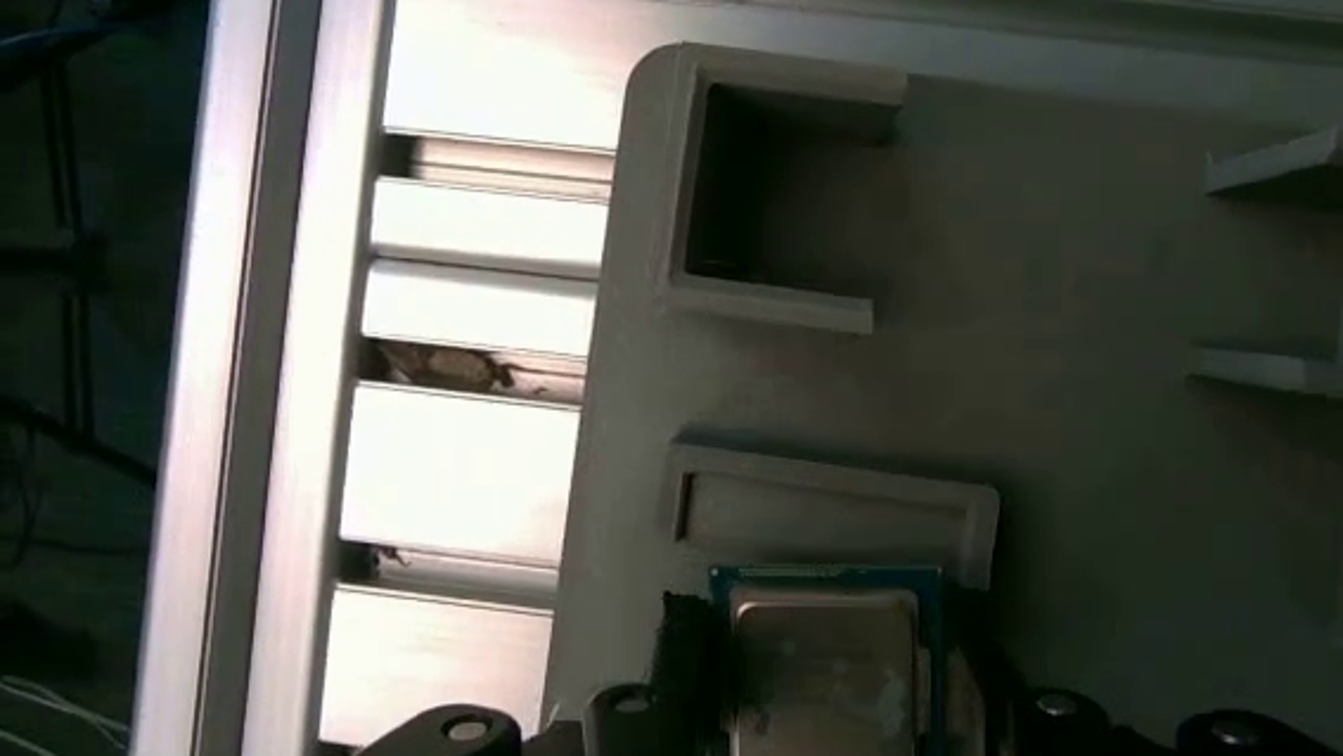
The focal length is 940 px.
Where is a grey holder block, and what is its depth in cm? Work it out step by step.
Position in the image: (740, 505)
Edge pixels: (668, 496), (993, 544)
Size in pixels = √((993 − 668)² + (544 − 496)²) = 329 px
Actual size ≈ 5.6 cm
Distance from the camera = focal length × actual size / size in pixels = 940 × 5.6 / 329 = 16.0 cm
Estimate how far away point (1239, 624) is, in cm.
16.9
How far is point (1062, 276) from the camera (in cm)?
17.1
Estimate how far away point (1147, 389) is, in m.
0.170
